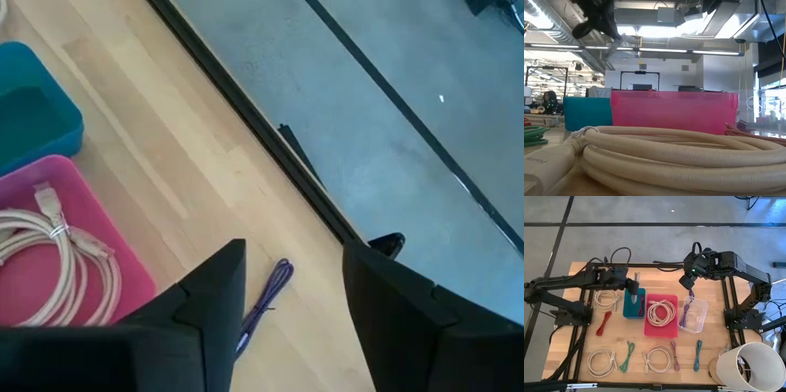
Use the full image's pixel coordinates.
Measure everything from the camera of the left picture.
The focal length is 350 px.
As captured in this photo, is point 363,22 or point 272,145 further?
point 363,22

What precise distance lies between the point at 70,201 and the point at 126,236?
0.241 ft

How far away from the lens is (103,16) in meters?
0.504

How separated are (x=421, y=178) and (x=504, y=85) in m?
1.011

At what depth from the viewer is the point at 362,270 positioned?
0.090 meters

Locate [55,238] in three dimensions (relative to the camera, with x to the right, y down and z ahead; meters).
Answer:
(-0.213, 0.044, 0.365)

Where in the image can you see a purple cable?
(269, 290)

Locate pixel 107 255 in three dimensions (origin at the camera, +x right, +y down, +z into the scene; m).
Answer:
(-0.167, 0.064, 0.385)

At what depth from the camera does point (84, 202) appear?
39.8cm

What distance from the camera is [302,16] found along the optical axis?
1795mm

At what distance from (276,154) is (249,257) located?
15.4 centimetres

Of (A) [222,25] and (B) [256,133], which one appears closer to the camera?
(B) [256,133]

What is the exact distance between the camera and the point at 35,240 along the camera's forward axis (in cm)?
38.1

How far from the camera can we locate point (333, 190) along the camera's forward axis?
5.045ft

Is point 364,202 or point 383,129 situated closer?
point 364,202

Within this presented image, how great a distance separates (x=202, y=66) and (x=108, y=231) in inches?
10.93

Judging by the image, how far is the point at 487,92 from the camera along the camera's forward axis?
206.8cm

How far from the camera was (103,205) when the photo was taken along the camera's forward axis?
428 mm
